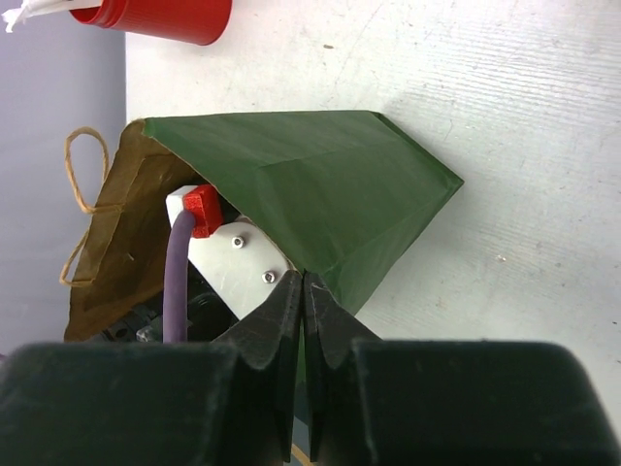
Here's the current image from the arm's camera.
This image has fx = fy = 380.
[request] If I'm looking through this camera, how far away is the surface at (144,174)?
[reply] 195 millimeters
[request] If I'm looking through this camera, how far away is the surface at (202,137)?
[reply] 176 millimeters
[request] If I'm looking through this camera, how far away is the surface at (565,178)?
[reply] 301 millimeters
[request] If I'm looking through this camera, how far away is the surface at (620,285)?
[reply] 295 millimeters
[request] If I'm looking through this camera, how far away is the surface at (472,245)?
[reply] 357 millimeters
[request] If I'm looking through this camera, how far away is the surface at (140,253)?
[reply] 243 millimeters
